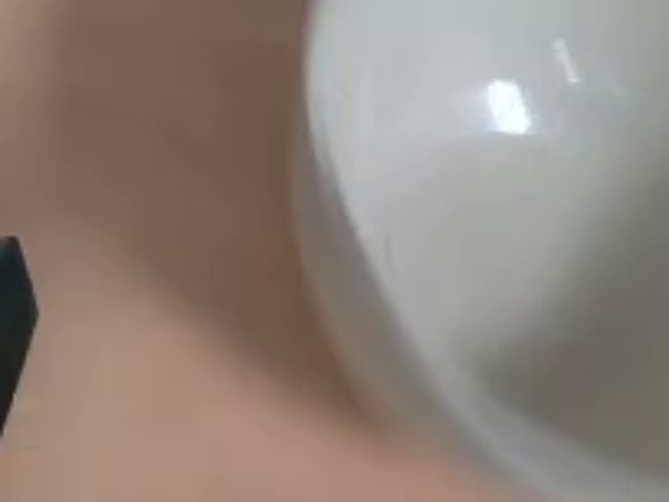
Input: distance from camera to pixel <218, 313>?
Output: Roughly 23.6 cm.
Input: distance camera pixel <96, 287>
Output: Pixel <96, 287> sits about 22.9 cm away.
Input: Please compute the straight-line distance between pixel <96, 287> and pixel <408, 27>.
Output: The distance is about 8.6 cm.
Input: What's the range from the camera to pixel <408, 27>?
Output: The camera is 22.6 cm from pixel <408, 27>.
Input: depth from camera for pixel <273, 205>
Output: It's 24.9 cm away.
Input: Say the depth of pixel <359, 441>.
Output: The camera is 23.3 cm from pixel <359, 441>.
